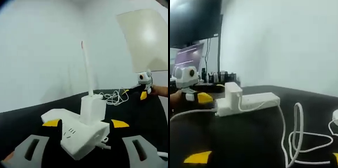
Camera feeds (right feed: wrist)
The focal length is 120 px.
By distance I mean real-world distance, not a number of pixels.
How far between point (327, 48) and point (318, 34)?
105 mm

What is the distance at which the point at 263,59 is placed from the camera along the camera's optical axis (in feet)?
3.663

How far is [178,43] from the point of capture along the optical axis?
80.9 cm

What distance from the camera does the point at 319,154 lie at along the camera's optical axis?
0.129 metres

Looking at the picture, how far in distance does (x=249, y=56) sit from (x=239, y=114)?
1092 mm

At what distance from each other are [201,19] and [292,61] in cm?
72.8

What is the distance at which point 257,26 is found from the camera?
1189 millimetres

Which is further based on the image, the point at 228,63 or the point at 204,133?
the point at 228,63

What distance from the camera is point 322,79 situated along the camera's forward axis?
59.9 cm

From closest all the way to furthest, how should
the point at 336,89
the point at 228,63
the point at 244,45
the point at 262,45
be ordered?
the point at 336,89
the point at 262,45
the point at 244,45
the point at 228,63

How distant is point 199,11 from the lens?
73.4 centimetres

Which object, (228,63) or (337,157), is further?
(228,63)

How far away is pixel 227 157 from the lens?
0.463 ft

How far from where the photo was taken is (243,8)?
1.530 m

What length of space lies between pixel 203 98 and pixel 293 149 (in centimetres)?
26.0

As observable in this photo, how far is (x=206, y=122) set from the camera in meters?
0.272

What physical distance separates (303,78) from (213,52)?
248.9cm

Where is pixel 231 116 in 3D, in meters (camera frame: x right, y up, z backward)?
(-0.060, -0.083, -0.305)

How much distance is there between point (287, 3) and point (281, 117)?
0.902 m

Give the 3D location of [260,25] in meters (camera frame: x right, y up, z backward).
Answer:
(0.050, 0.594, -1.128)

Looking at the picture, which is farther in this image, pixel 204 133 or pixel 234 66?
pixel 234 66

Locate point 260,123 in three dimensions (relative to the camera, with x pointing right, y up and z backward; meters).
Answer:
(0.013, -0.086, -0.254)

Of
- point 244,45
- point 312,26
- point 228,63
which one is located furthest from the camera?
point 228,63
